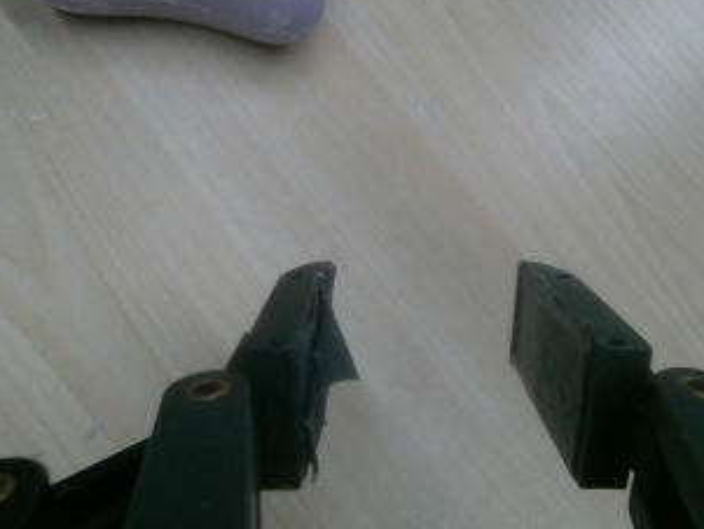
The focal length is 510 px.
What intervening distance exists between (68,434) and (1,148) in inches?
3.24

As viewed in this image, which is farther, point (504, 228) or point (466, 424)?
point (504, 228)

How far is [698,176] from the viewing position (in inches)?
9.17

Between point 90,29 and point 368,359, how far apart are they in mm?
138

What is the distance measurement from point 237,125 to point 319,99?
3.2 centimetres

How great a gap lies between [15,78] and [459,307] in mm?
155

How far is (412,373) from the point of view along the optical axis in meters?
0.162

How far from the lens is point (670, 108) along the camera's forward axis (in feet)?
0.794

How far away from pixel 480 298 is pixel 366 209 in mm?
51

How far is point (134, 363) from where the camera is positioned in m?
0.141

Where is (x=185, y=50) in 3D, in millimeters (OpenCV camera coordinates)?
(-56, -72, 175)

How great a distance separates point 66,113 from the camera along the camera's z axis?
0.157 metres

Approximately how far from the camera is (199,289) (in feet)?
0.499

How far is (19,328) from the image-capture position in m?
0.136

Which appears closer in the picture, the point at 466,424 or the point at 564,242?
the point at 466,424

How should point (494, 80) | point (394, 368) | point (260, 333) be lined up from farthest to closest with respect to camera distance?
point (494, 80) → point (394, 368) → point (260, 333)

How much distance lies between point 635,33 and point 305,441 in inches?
10.74

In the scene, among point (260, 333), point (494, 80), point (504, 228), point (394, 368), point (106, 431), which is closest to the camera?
point (260, 333)

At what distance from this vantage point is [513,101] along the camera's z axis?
0.212 metres

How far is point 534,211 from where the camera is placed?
0.646 feet

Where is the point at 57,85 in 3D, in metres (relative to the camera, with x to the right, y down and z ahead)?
(-0.089, -0.054, 0.158)

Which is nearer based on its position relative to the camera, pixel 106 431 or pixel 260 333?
pixel 260 333

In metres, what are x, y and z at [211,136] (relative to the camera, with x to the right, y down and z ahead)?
(-0.045, -0.041, 0.168)
